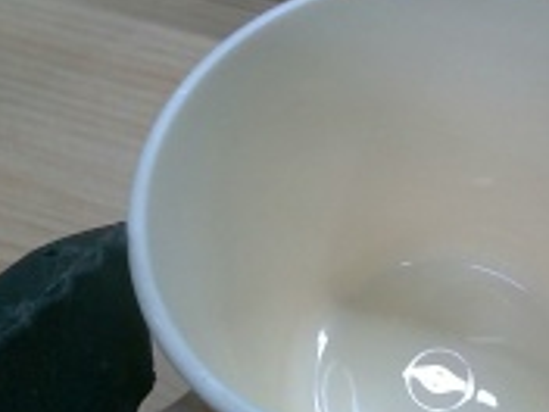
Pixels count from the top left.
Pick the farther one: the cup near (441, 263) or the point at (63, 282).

the cup near (441, 263)

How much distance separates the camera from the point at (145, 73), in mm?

243 mm

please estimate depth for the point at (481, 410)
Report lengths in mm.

142 mm

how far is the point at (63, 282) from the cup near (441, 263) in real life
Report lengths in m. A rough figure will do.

0.11 m

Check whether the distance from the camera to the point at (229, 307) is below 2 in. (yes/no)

no

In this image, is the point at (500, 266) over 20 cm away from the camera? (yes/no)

no

